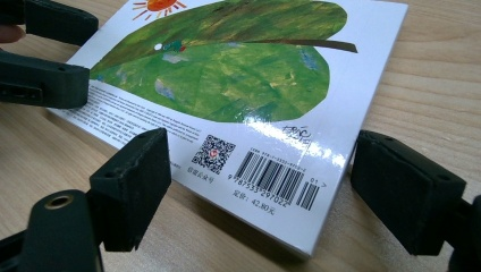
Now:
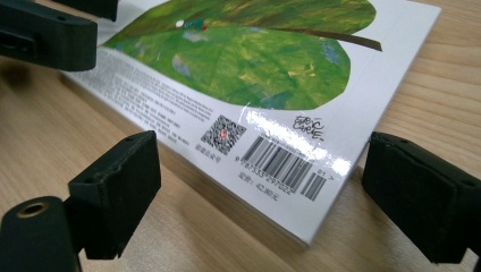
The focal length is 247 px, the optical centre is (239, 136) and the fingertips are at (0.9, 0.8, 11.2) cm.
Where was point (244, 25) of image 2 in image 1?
[221, 41]
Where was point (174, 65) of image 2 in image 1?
[157, 89]
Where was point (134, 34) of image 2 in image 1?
[114, 62]
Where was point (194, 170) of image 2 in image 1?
[188, 192]
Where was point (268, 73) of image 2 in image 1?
[250, 86]
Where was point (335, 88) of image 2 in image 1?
[317, 95]
